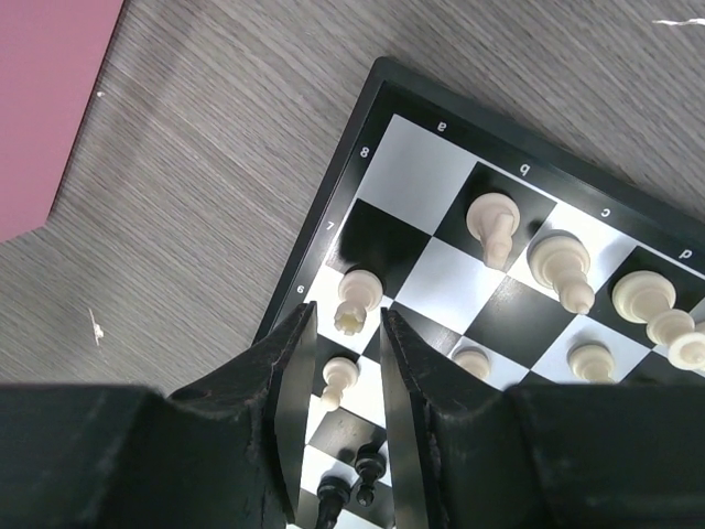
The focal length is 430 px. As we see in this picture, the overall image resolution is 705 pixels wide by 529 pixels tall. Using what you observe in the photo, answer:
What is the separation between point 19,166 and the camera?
0.546 ft

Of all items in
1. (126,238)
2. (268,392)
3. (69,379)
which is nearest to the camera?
(268,392)

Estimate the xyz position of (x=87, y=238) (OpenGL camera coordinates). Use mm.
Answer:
(-131, 12, -211)

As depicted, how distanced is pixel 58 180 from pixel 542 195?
0.205 m

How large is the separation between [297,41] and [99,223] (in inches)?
5.06

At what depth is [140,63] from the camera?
17.1cm

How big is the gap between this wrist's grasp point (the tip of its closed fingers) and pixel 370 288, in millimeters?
21

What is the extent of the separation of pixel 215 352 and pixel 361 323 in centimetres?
10.9

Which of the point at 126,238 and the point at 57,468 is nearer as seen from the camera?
the point at 57,468

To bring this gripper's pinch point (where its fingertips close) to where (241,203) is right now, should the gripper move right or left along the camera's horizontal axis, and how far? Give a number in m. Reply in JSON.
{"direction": "left", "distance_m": 0.046}

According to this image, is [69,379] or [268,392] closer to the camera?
[268,392]

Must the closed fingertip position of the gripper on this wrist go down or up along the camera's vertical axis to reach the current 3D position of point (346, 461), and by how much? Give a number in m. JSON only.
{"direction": "down", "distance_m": 0.081}

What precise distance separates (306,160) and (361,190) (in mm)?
31

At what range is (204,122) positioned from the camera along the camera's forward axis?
6.92 inches

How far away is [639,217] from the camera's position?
144 mm

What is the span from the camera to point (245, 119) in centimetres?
17.2

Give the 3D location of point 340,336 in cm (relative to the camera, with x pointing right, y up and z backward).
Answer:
(-0.6, -3.1, -18.6)

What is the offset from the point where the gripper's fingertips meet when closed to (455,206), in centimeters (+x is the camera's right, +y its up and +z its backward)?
(3.9, 3.8, -0.5)

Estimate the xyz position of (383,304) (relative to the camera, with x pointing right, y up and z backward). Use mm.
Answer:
(12, -17, -176)

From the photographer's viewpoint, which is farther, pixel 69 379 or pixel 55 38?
pixel 69 379

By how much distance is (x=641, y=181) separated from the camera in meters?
0.154

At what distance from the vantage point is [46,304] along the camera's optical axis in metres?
0.234

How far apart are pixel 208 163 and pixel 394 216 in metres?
0.084

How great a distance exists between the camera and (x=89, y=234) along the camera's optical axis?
20.9 cm

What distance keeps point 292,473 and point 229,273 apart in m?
0.122

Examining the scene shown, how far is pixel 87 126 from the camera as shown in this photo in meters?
0.186

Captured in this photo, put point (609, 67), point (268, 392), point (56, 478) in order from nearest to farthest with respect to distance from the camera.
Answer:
1. point (56, 478)
2. point (268, 392)
3. point (609, 67)
